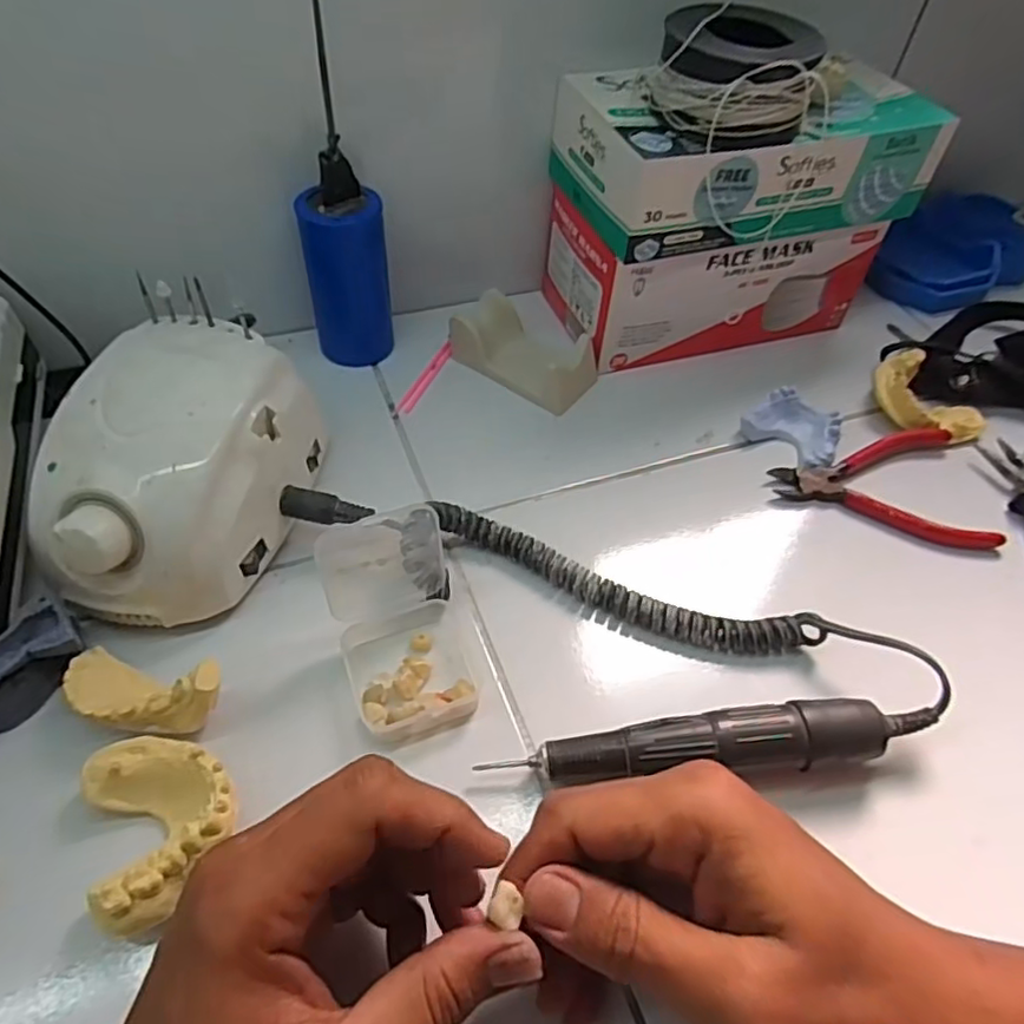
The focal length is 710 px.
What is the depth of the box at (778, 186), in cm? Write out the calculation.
Opposite edges: (548, 163), (944, 155)
Actual size ~ 24.4 cm
Size in pixels = sqrt((944 - 548)**2 + (163 - 155)**2) = 396 px
Depth = focal length * actual size / size in pixels = 710 * 24.4 / 396 = 43.7 cm
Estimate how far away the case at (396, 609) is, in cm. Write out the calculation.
Opposite edges: (373, 514), (429, 734)
Actual size ~ 10.7 cm
Size in pixels = sqrt((429 - 373)**2 + (734 - 514)**2) = 227 px
Depth = focal length * actual size / size in pixels = 710 * 10.7 / 227 = 33.5 cm
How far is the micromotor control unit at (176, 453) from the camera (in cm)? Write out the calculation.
Opposite edges: (167, 316), (167, 628)
Actual size ~ 15.4 cm
Size in pixels = 628 - 316 = 312 px
Depth = focal length * actual size / size in pixels = 710 * 15.4 / 312 = 35.0 cm
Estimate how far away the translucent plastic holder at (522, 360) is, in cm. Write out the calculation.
Opposite edges: (456, 314), (591, 387)
Actual size ~ 10.1 cm
Size in pixels = sqrt((591 - 456)**2 + (387 - 314)**2) = 153 px
Depth = focal length * actual size / size in pixels = 710 * 10.1 / 153 = 46.9 cm
